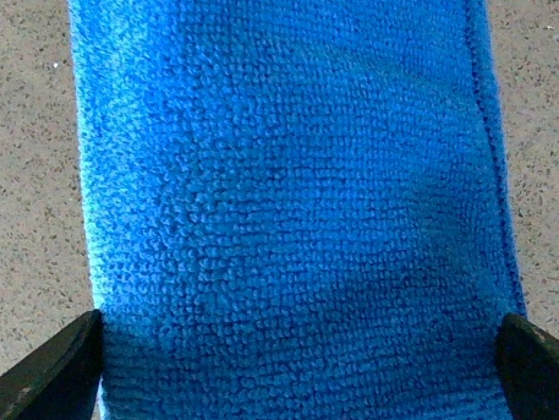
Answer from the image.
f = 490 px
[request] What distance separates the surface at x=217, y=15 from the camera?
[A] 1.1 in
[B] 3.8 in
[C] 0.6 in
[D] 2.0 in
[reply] [B]
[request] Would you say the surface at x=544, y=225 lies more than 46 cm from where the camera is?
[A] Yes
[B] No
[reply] [B]
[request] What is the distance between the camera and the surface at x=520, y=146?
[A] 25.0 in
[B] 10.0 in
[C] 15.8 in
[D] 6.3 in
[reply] [B]
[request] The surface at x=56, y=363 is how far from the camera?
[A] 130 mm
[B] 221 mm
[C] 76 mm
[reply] [C]
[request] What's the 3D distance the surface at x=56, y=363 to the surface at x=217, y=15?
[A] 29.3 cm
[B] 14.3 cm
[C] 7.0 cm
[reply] [C]
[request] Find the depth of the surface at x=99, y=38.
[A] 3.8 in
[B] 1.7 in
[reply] [A]
